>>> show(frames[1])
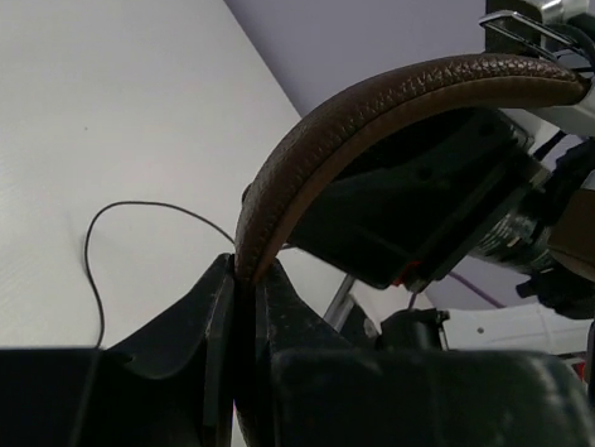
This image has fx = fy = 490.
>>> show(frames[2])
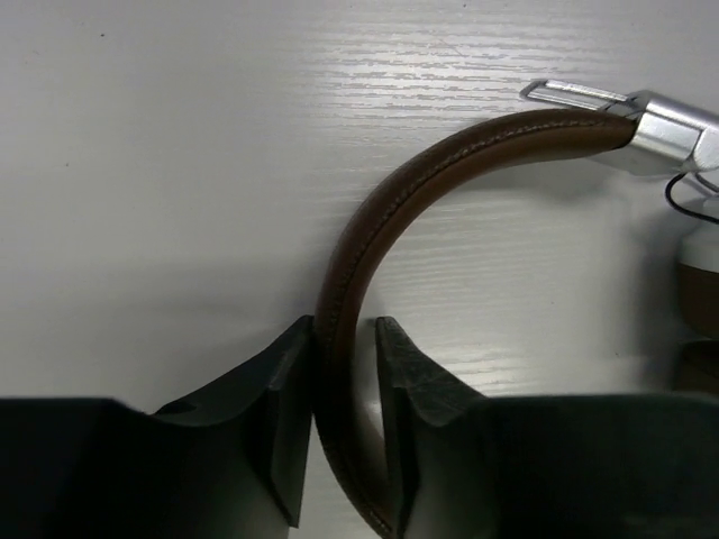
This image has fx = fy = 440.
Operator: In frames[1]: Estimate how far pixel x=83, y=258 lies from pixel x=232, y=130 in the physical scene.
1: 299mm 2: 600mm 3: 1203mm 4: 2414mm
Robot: 1
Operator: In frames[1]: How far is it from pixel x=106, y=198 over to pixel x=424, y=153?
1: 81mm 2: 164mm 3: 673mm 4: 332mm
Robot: 4
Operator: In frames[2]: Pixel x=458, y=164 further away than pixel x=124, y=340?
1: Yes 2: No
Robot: 2
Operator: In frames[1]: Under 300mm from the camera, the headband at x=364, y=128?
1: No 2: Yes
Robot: 2
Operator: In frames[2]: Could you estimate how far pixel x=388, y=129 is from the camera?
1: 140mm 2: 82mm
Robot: 1
